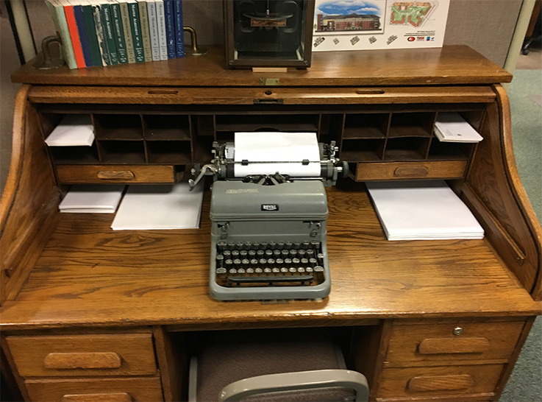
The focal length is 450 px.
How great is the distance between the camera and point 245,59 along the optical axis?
137cm

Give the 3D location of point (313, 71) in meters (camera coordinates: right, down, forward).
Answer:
(0.13, -0.40, 1.38)

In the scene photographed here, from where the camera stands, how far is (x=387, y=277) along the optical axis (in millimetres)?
1254

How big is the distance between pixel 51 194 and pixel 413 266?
1141 mm

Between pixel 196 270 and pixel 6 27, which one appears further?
pixel 6 27

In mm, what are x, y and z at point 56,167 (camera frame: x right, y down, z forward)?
(-675, -106, 1412)

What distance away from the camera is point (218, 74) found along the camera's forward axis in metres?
1.34

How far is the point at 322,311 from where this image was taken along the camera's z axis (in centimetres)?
114

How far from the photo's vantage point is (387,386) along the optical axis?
134 centimetres

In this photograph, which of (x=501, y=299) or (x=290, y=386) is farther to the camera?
(x=501, y=299)

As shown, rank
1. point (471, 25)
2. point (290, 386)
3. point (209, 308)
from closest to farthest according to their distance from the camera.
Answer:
point (290, 386) → point (209, 308) → point (471, 25)

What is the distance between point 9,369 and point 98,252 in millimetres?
502

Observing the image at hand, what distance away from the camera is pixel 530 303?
3.88 feet

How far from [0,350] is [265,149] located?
96 cm

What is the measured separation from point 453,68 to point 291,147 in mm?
585

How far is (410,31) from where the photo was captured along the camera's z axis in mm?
1562

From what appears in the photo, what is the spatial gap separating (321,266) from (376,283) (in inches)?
6.3

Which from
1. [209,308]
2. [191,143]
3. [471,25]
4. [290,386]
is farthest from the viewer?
[471,25]

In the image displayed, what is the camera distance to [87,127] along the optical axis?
137 centimetres

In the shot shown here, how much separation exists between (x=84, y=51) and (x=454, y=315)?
1.29 metres

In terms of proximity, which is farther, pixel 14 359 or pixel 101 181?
pixel 101 181

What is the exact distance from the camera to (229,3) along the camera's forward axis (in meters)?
1.28

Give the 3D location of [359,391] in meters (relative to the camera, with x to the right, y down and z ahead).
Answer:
(0.18, 0.38, 0.89)
